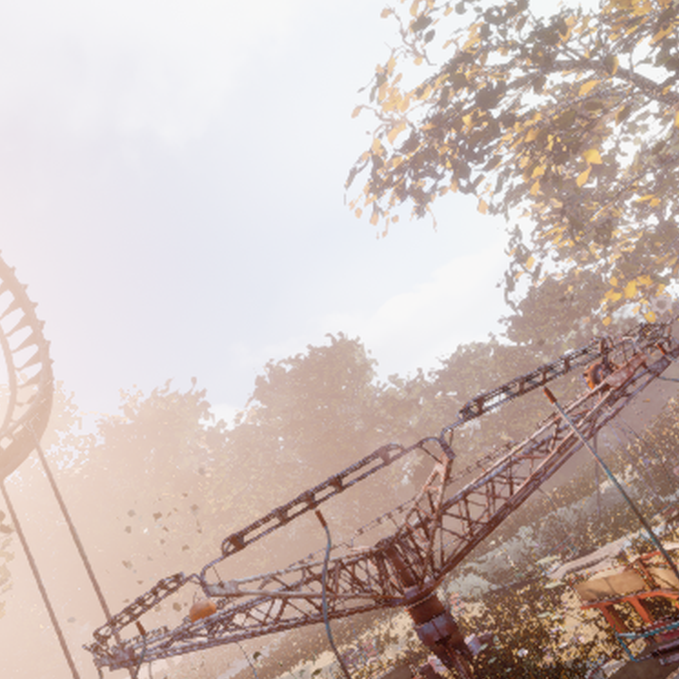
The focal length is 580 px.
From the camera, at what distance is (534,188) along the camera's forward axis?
3952 centimetres

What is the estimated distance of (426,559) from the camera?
7.56 metres

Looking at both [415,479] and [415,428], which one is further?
[415,428]

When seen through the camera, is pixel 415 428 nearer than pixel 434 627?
No

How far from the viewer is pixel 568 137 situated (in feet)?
112

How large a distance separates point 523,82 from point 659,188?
2433 cm

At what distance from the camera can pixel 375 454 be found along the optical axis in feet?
17.1

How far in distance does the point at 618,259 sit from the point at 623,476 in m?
27.2

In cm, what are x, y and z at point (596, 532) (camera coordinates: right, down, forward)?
(1040, 824, 2514)

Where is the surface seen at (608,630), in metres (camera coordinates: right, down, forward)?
(4.76, 5.32, 10.67)

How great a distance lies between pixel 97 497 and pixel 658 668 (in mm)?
64542

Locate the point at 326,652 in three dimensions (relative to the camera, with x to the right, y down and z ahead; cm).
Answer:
(-59, 1423, 2470)

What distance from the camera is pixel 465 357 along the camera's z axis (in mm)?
76709

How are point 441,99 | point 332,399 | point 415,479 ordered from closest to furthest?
point 441,99 → point 415,479 → point 332,399

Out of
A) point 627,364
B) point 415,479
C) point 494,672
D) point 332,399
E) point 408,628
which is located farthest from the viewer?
point 332,399

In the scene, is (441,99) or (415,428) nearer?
(441,99)

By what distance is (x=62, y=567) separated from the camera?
193ft

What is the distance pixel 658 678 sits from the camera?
6333 millimetres

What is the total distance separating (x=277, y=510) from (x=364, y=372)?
210 feet

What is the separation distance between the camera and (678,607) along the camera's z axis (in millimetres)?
9459

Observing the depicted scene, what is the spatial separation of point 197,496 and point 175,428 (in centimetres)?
1169

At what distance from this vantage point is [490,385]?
244 ft

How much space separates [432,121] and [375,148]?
12.2ft
